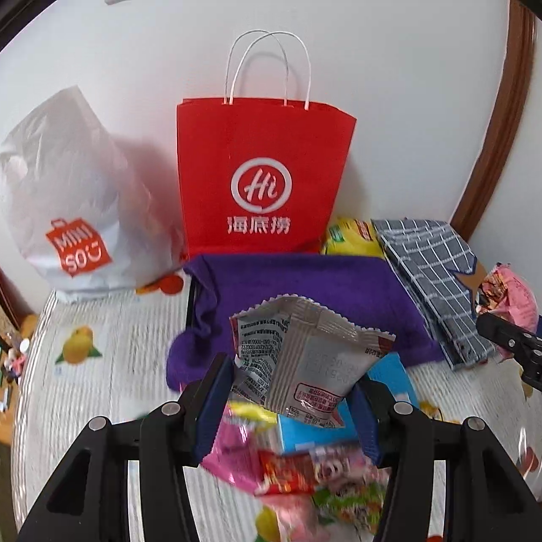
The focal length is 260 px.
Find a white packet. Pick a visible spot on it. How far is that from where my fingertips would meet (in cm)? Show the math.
Where the fingertips would meet: pixel (285, 360), depth ≈ 13.1 cm
White packet: pixel (301, 358), depth ≈ 9.8 cm
Forward = object depth - fingertip depth = 9.8 - 13.1 = -3.3 cm
Right of the fingertips ≈ 0.6 cm
Down from the fingertips ≈ -1.0 cm
Total distance = sqrt(forward^2 + right^2 + down^2) = sqrt((-3.3)^2 + 0.6^2 + (-1.0)^2) = 3.5 cm
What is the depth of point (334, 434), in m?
0.213
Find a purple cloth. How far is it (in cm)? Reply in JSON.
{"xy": [359, 287], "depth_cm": 43.7}
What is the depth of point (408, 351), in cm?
31.5
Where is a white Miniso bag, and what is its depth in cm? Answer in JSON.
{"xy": [76, 206], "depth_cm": 22.2}
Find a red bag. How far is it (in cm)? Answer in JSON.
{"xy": [261, 165], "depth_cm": 31.4}
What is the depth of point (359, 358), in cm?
9.2
